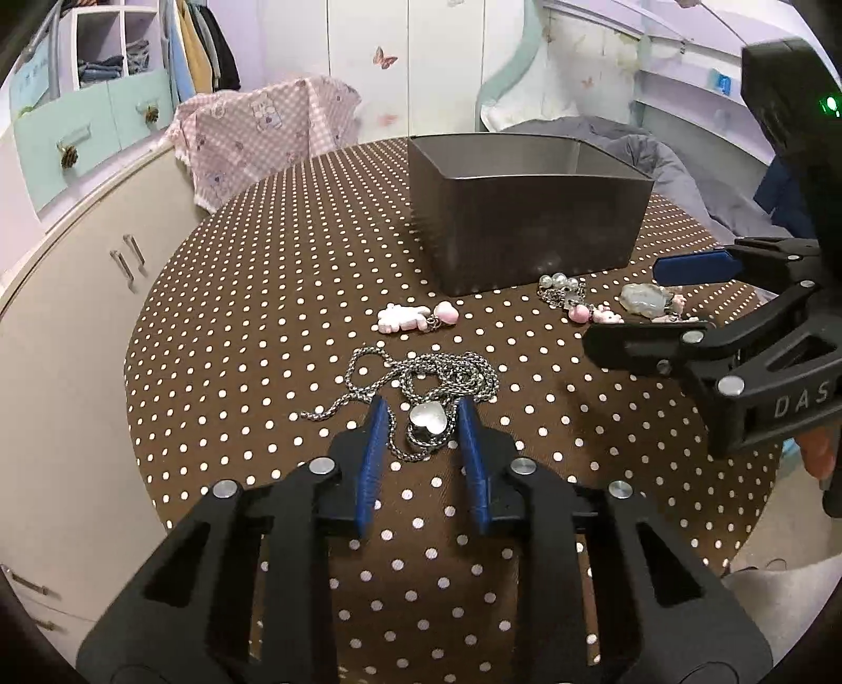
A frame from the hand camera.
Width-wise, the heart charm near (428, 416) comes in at 1.3cm.
